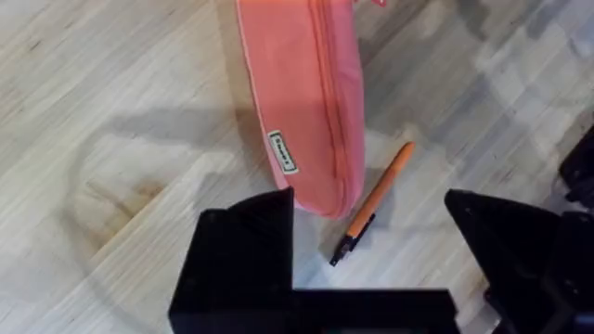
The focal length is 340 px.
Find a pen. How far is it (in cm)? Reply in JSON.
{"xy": [373, 201], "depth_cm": 33.0}
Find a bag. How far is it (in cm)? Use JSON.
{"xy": [302, 102], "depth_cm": 24.2}
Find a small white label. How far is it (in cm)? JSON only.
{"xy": [282, 152], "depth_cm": 27.0}
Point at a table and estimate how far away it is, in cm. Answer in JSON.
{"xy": [110, 83], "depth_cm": 27.7}
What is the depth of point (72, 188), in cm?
27.1
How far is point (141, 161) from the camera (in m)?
0.283
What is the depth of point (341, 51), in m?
0.234
